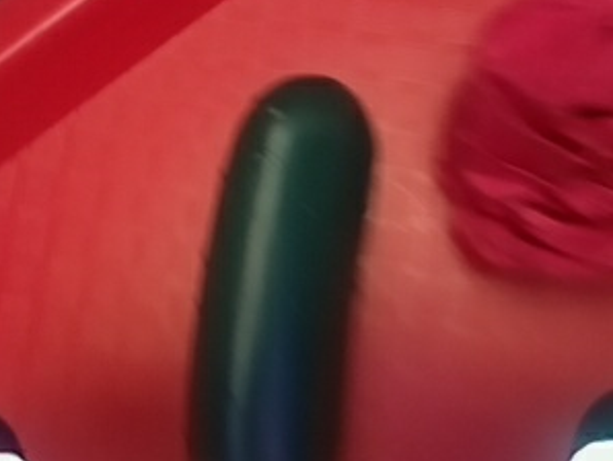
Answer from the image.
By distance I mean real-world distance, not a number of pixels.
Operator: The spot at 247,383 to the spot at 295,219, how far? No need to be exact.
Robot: 3 cm
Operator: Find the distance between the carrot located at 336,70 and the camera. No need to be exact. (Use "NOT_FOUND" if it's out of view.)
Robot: NOT_FOUND
